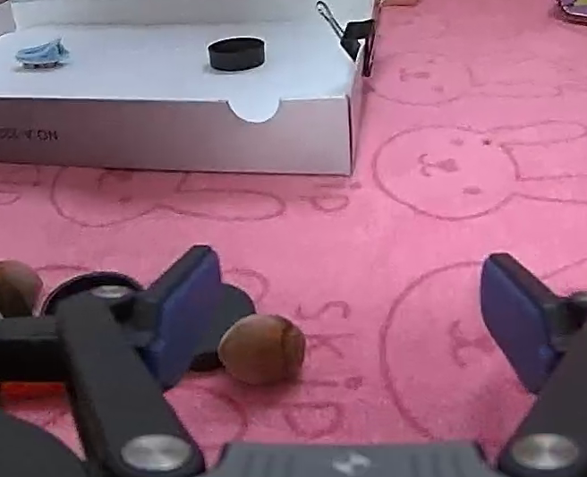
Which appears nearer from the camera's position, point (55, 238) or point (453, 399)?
point (453, 399)

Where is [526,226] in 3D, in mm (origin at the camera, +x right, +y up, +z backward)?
(84, 2, -233)

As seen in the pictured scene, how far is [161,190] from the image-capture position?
10.81 inches

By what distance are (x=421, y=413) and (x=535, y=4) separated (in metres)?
0.397

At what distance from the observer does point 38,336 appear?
9.2 centimetres

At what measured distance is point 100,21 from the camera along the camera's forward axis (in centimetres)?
48.4

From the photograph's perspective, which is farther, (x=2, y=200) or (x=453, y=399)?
(x=2, y=200)

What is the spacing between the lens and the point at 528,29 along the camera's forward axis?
41.5 centimetres

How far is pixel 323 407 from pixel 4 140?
205 millimetres

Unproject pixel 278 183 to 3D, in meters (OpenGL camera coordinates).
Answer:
(-0.006, 0.022, -0.273)

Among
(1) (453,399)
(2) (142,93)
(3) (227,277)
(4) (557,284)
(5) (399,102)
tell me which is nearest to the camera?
(1) (453,399)

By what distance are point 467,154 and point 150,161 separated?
13.8 cm

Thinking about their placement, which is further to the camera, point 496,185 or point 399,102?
point 399,102

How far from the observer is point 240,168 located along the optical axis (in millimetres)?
279

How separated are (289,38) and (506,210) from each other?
9.17 inches

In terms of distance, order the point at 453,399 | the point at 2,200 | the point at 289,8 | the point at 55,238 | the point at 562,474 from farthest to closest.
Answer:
the point at 289,8 > the point at 2,200 > the point at 55,238 > the point at 453,399 > the point at 562,474

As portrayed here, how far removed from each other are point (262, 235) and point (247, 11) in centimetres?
27.0

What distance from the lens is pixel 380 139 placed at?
299 mm

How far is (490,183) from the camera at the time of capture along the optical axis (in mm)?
259

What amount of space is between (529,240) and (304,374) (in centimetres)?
9.7

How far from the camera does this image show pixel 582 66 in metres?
0.354

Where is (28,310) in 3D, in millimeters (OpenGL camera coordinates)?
(-84, -26, -201)

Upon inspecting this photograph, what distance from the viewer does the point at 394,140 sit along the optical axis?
0.298m
